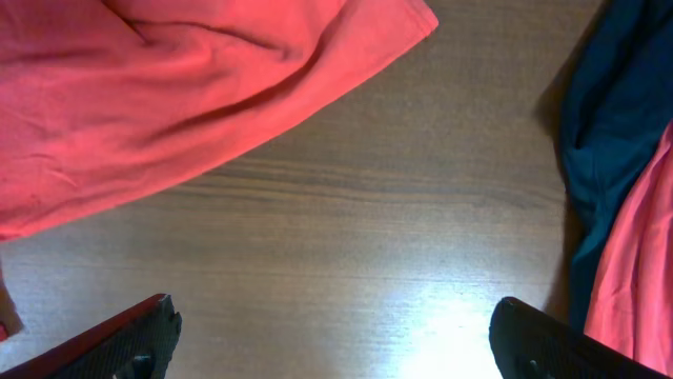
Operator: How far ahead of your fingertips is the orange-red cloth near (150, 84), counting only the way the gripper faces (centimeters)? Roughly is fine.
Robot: About 23cm, forward only.
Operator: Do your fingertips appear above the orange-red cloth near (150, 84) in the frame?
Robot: No.
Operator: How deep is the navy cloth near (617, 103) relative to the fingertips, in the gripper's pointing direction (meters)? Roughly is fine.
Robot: About 0.22m.
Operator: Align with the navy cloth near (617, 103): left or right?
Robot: My answer: right.
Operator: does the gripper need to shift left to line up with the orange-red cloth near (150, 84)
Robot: yes
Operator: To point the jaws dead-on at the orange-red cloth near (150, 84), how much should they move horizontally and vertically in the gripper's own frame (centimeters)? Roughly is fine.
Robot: It's 16cm to the left and 3cm up in the gripper's frame.
